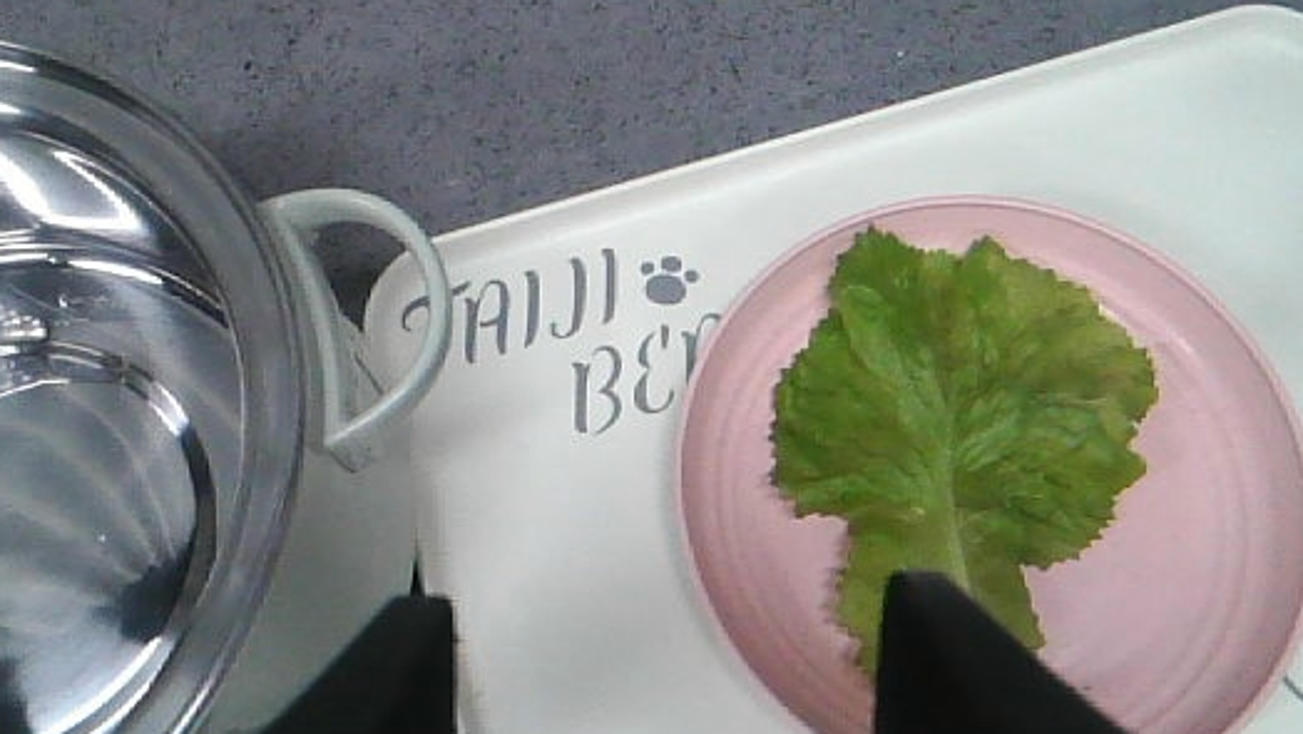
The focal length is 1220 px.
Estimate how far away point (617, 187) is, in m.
0.447
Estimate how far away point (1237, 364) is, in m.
0.415
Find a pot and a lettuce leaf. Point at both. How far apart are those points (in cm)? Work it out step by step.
Pot: at (155, 496), depth ≈ 38.5 cm
Lettuce leaf: at (963, 406), depth ≈ 39.6 cm
Gap in the image plane ≈ 25.7 cm
Depth gap = 39.6 − 38.5 = 1.1 cm
Straight-line distance = √(gap in the image plane² + depth gap²) = √(25.7² + 1.1²) = 25.7 cm
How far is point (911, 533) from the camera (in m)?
0.378
